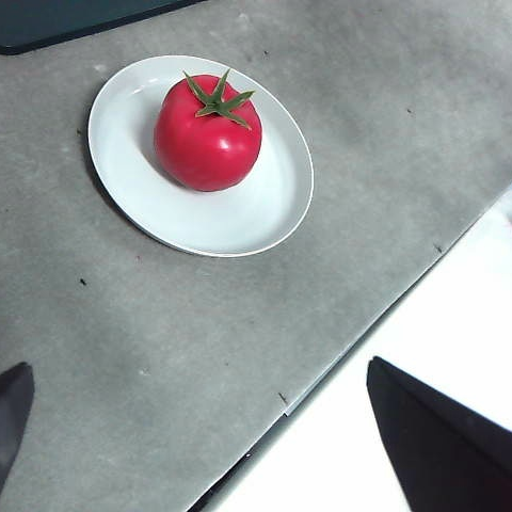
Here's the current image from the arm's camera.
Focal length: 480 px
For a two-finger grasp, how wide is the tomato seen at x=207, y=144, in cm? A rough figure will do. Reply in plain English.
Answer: The width of the tomato seen at x=207, y=144 is 8 cm.
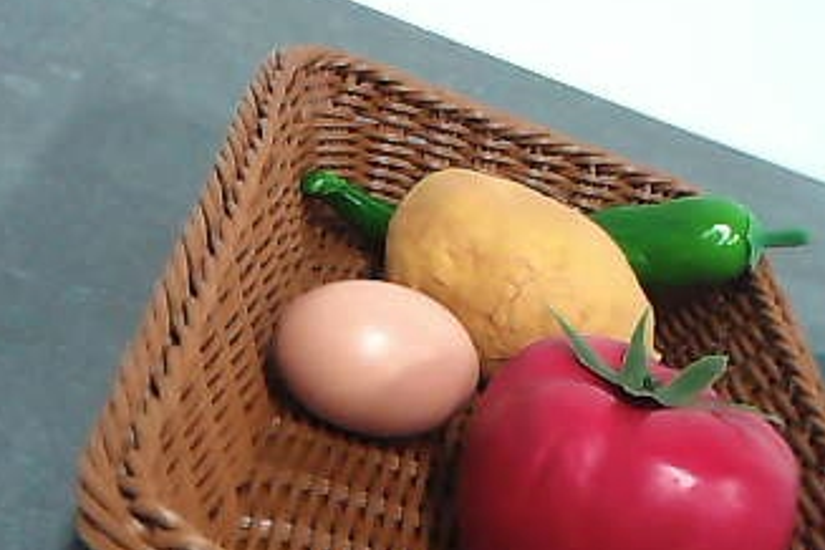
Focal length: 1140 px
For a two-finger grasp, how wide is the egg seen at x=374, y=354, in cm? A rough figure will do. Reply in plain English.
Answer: The width of the egg seen at x=374, y=354 is 6 cm.
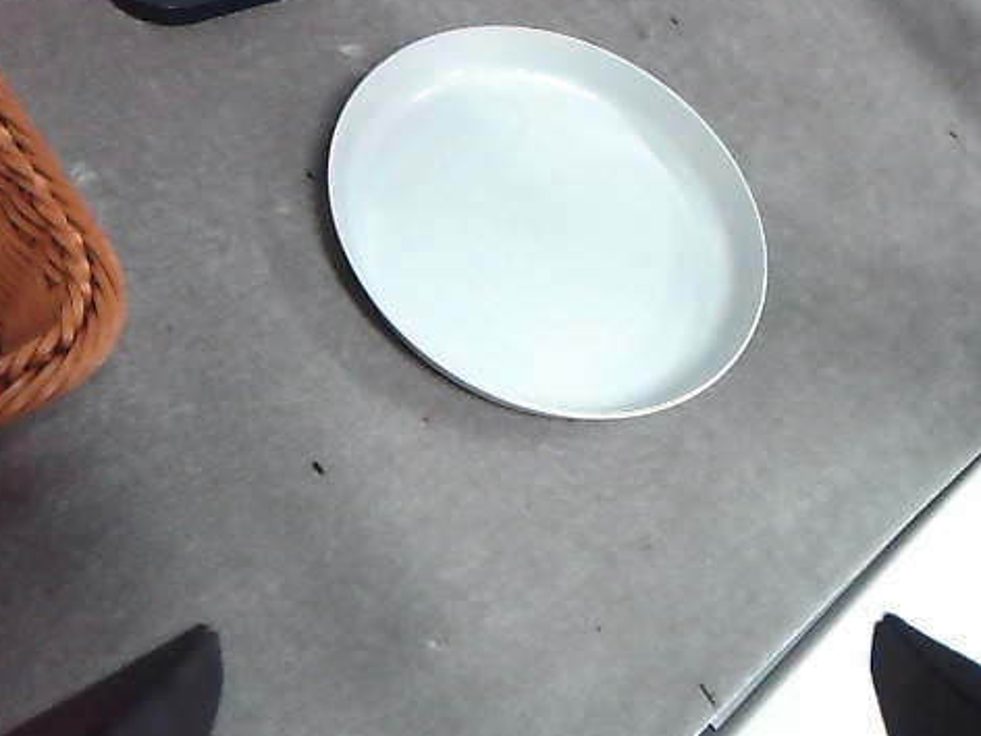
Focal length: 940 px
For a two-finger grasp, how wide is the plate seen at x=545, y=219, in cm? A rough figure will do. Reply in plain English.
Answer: The width of the plate seen at x=545, y=219 is 19 cm.
